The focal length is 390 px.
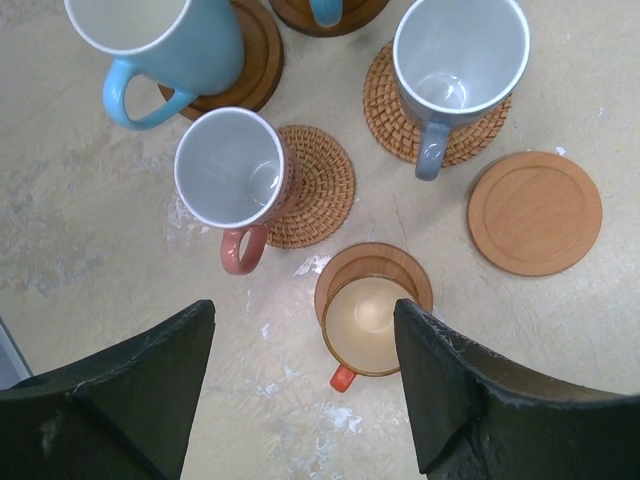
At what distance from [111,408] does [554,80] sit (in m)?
0.328

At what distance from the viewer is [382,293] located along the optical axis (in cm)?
25.1

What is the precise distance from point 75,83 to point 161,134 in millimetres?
100

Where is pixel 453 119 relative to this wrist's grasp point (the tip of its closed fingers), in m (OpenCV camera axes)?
(0.078, -0.092, 0.062)

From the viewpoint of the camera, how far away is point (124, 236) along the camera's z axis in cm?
34.1

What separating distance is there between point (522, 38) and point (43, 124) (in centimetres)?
39.3

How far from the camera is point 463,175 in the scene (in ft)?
0.953

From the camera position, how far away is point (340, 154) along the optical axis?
30.2cm

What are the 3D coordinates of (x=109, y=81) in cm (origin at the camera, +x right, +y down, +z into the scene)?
(-12.5, -9.4, 22.4)

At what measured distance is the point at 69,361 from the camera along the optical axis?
35.3 cm

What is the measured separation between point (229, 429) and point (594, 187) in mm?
338

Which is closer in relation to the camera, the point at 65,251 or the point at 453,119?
the point at 453,119

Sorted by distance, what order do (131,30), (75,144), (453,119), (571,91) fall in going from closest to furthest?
(453,119) → (131,30) → (571,91) → (75,144)

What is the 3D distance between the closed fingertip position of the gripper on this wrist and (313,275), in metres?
0.164

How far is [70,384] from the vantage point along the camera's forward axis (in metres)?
0.071

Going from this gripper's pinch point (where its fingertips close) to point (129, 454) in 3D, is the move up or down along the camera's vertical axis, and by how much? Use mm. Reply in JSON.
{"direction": "down", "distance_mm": 20}

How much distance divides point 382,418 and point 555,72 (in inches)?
11.40

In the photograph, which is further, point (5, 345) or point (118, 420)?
point (5, 345)

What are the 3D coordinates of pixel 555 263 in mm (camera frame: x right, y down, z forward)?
(164, 14, 275)

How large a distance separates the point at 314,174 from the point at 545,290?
19.2cm

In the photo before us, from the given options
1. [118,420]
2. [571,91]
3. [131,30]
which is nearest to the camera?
[118,420]

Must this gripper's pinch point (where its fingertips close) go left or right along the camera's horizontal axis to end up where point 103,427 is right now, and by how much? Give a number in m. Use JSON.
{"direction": "left", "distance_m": 0.034}

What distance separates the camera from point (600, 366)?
0.907 ft

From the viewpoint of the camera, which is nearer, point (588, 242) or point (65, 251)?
point (588, 242)

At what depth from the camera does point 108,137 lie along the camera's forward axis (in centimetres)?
34.2

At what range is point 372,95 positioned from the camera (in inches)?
11.70

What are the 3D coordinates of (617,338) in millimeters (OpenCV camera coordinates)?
(209, 68, 274)
